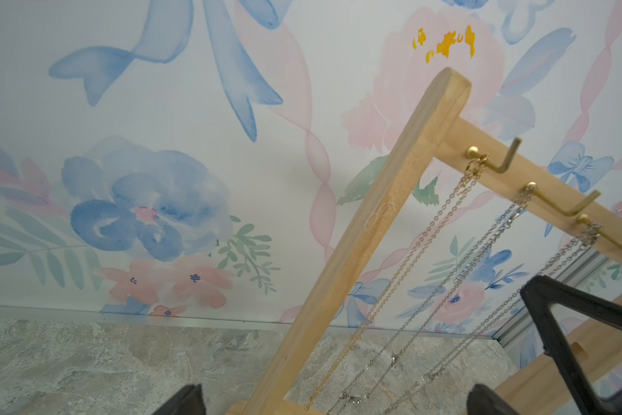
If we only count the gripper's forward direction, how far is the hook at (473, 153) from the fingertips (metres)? Still 0.082 metres.
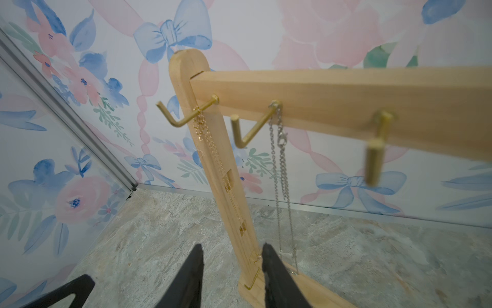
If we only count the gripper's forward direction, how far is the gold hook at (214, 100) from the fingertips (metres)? Still 0.049 metres.
